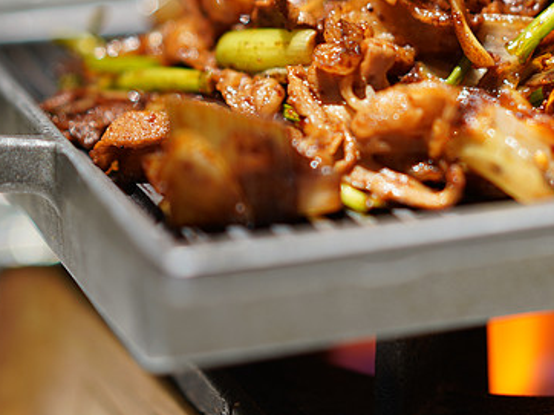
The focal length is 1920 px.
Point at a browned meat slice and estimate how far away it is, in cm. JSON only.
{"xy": [234, 170], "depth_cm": 33.9}
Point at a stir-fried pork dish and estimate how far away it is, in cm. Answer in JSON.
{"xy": [542, 32], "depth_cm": 38.6}
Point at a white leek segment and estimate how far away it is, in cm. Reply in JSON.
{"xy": [514, 152], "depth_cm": 35.2}
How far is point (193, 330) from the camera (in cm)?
30.7
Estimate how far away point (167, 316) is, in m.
0.306
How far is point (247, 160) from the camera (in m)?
0.339
